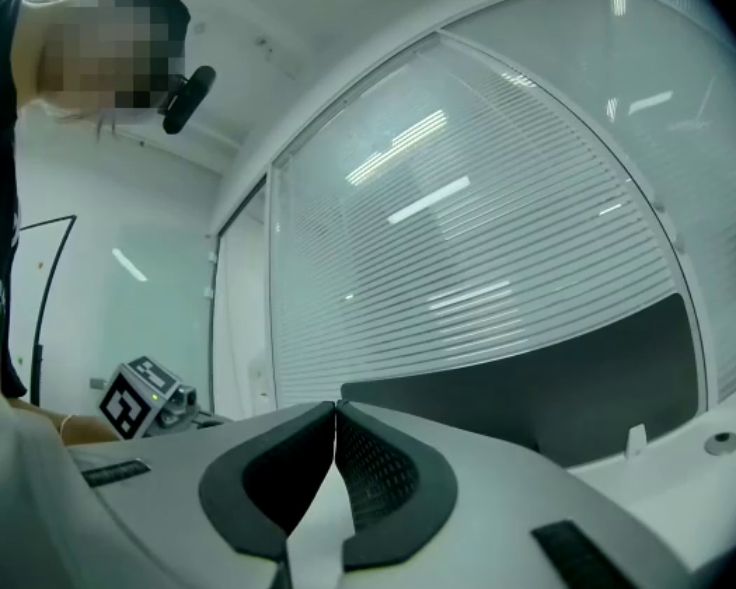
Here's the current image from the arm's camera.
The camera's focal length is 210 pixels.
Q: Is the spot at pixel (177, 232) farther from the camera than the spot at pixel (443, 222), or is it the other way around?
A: the spot at pixel (177, 232)
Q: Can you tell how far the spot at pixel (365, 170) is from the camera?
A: 27.7 inches
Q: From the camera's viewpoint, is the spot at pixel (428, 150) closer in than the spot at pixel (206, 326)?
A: yep
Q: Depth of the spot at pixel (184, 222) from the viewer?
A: 55.7 inches
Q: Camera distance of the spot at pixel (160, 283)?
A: 43.8 inches
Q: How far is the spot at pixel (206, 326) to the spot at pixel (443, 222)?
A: 64.3 inches
